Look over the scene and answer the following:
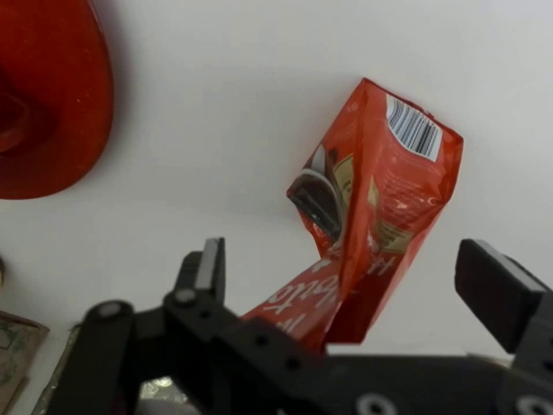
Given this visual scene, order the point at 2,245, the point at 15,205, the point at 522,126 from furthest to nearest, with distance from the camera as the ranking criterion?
the point at 2,245
the point at 15,205
the point at 522,126

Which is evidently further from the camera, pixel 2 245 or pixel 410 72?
pixel 2 245

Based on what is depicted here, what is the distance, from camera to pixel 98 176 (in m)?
0.338

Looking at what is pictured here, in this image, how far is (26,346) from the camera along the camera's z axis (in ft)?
1.649

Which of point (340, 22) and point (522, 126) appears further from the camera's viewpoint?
point (522, 126)

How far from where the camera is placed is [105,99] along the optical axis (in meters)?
0.266

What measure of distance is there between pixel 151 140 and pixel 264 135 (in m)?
0.085

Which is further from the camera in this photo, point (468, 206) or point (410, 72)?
point (468, 206)

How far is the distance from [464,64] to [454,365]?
19.8 centimetres

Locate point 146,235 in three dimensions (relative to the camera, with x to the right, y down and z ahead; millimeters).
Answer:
(-117, 25, 376)

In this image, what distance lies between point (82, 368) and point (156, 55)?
8.75 inches

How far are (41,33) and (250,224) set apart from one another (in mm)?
197

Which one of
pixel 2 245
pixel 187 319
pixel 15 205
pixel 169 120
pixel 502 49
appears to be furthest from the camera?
pixel 2 245

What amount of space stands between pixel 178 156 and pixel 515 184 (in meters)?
0.234

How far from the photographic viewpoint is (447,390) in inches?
3.45

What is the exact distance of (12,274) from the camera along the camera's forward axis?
1.489 feet

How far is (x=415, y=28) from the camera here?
23.3 cm

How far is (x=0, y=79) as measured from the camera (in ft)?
0.927

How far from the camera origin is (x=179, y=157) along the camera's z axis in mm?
313

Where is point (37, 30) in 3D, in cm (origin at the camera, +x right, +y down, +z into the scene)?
(-15.0, -11.1, 26.1)

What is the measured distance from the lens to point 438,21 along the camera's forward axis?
0.752ft

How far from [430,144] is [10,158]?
1.011 feet

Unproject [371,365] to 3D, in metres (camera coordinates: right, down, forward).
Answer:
(0.021, 0.035, 0.093)
